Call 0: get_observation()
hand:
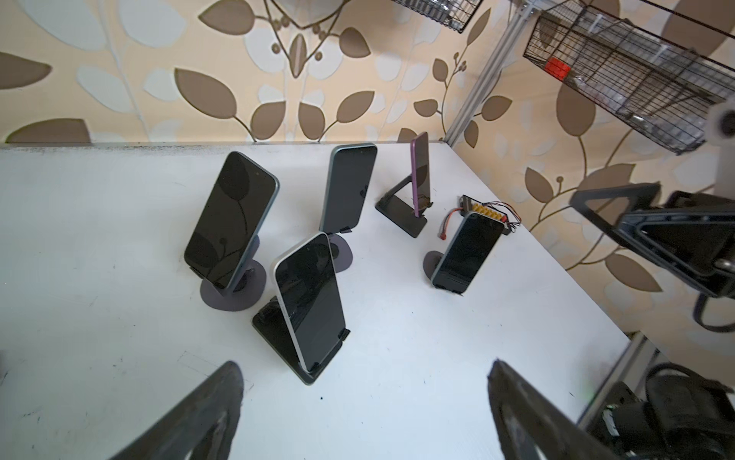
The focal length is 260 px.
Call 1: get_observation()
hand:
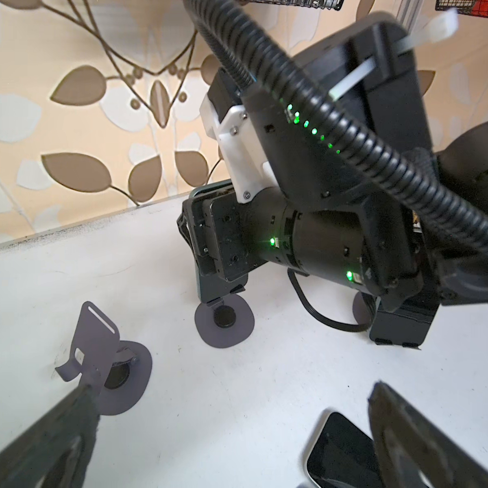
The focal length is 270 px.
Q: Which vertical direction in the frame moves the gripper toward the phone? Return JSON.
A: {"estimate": "down"}
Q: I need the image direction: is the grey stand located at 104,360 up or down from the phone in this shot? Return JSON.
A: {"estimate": "up"}
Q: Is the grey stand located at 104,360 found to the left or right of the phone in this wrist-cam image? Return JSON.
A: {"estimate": "left"}
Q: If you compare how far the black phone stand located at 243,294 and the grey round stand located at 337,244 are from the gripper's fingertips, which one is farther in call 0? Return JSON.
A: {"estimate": "grey round stand"}
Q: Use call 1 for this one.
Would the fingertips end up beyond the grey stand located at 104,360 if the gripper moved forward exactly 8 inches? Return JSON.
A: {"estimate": true}
